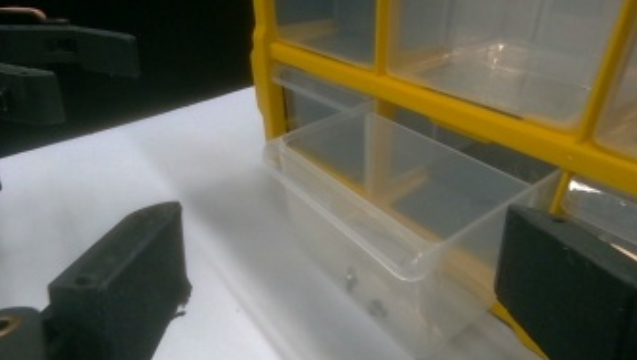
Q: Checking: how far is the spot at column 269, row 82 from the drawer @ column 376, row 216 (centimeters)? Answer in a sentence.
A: I'd say 22.2 cm.
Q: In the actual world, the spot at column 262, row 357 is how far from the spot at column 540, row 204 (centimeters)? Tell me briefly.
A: Roughly 16.7 cm in a straight line.
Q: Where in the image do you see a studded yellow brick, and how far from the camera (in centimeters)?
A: I don't see the studded yellow brick anywhere in the frame.
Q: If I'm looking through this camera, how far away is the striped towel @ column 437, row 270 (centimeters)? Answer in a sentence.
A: I don't see a striped towel.
